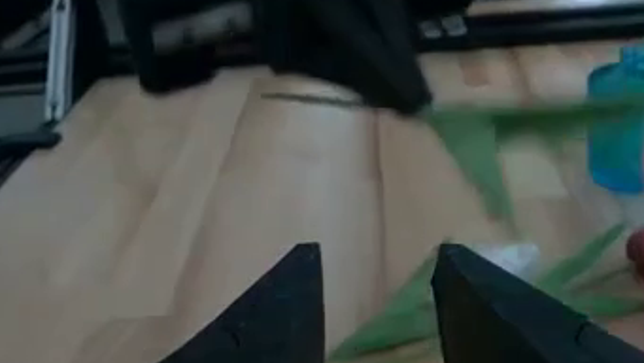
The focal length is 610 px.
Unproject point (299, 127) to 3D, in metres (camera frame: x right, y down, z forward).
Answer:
(-0.021, -0.050, 0.570)

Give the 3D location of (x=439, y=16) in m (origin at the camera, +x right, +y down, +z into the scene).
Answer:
(0.065, -0.091, 0.336)

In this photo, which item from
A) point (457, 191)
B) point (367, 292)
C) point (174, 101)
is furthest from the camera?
point (174, 101)

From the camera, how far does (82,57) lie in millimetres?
694

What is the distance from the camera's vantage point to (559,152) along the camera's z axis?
0.492 metres

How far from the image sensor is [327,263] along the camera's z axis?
0.404m

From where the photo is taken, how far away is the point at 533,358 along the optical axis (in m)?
0.067

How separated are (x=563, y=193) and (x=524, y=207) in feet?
0.113

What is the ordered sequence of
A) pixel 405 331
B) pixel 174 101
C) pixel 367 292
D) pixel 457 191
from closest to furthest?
pixel 405 331 → pixel 367 292 → pixel 457 191 → pixel 174 101

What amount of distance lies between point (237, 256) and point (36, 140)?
0.933 feet

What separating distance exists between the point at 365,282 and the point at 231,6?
0.193 m

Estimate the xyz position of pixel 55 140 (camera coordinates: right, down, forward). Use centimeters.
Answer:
(-25.6, -3.9, 58.9)

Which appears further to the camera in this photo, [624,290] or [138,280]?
[138,280]

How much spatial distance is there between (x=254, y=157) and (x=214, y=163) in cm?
3.5

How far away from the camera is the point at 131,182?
0.516 m

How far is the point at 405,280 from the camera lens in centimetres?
38.3

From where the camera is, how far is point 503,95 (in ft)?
1.928

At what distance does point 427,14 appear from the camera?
1.096 ft

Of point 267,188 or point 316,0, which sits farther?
point 267,188

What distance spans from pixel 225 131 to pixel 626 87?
34.0 cm

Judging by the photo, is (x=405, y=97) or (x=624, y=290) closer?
(x=405, y=97)

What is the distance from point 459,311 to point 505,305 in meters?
0.012

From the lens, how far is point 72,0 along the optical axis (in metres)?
0.670
